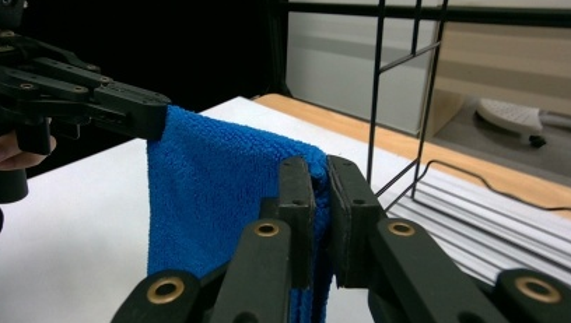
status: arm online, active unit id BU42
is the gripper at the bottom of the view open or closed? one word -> closed
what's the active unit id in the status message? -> it's BU42
How far is it from pixel <461, 146> over to the cloth at <216, 182>? Round it. Write numbers in words. -> One hundred seventy centimetres.
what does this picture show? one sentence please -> two black robot grippers are holding up a blue cloth over a white table, next to a black wire rack.
depth of the cloth at <216, 182>
Round it. Write numbers in words. -> Sixteen centimetres.
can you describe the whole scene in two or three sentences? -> a blue fuzzy cloth is being held by a black gripper in the foreground and another one on the left. a black wire rack stands on the white tabletop to the right, with a dark cable behind it. part of a hand shows at the left edge, and the floor is visible past the table in the upper right.
